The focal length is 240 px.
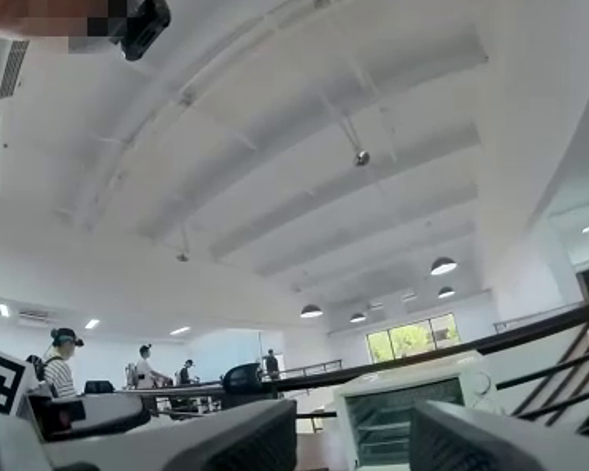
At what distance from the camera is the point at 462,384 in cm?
38.8

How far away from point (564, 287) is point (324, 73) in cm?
407.6

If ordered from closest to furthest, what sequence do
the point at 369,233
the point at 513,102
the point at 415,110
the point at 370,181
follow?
the point at 513,102 < the point at 415,110 < the point at 370,181 < the point at 369,233

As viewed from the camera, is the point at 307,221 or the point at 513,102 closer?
the point at 513,102

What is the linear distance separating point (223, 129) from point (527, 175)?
3.546m

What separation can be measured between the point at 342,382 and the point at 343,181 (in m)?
3.404

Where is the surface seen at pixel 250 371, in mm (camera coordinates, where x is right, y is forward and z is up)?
(-285, 1257, -766)

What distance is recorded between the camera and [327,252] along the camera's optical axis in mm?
5384

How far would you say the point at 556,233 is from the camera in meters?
2.229

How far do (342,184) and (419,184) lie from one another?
1.434 meters

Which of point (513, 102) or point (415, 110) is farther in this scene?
point (415, 110)

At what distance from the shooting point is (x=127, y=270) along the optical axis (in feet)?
15.001

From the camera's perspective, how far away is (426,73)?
85.46 inches

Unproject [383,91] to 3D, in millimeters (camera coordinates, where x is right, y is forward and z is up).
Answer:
(887, 2403, 1625)

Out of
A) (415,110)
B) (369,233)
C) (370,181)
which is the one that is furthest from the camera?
(369,233)

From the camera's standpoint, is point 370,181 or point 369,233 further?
point 369,233

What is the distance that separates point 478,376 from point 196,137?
336.9cm

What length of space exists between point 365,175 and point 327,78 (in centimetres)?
173.8

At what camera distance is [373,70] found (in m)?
2.316

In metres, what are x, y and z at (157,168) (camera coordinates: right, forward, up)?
(-1.849, 3.213, 0.930)

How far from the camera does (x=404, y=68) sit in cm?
226.6

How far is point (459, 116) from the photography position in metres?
2.742

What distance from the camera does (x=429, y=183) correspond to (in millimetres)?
3925
